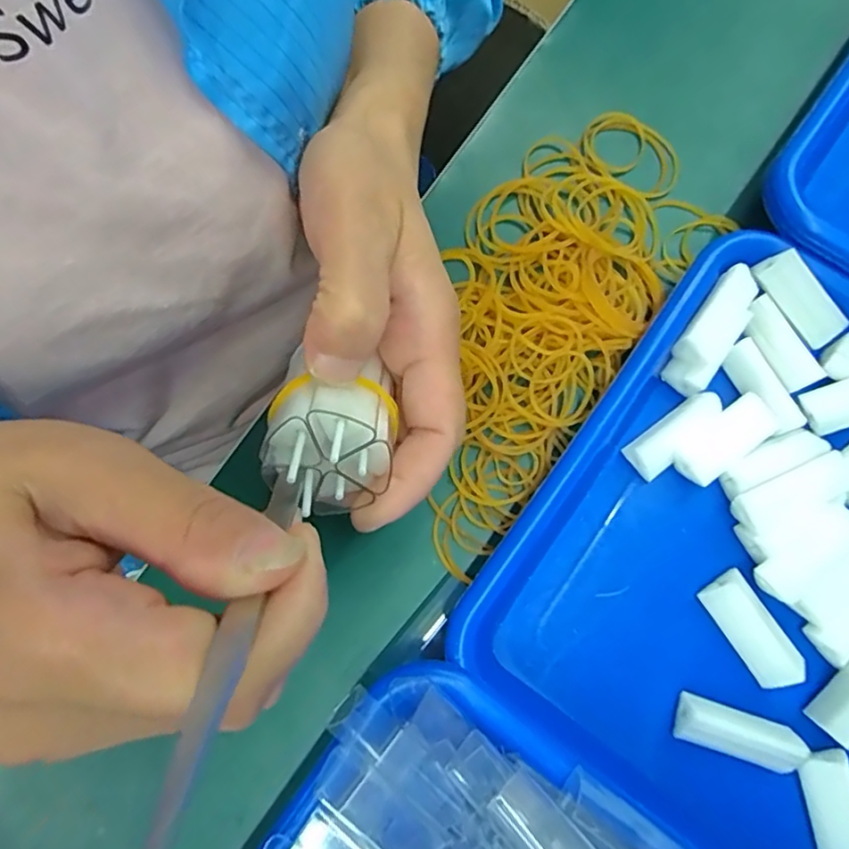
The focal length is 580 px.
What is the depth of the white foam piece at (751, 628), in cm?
23.9
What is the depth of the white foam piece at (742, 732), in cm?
23.1
